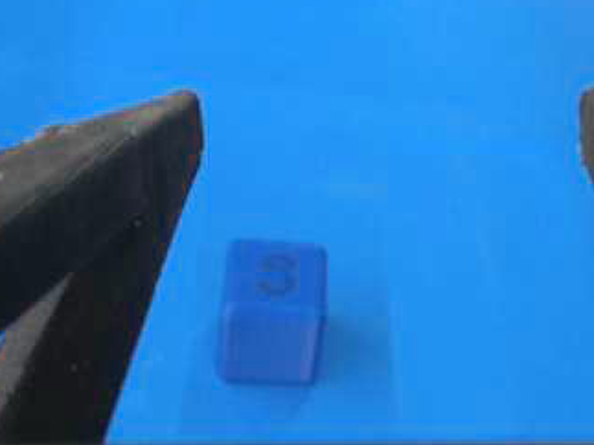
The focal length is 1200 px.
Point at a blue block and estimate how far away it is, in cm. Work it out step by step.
Position in the image: (276, 280)
Edge pixels: (270, 383), (278, 244)
Span in the image = √((278 - 270)² + (383 - 244)²) = 139 px
Real span ≈ 5.1 cm
Distance from the camera = focal length × real span / span in the image = 1200 × 5.1 / 139 = 44.0 cm
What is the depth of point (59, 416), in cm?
11.8
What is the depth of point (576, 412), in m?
0.463
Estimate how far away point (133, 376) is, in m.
0.439
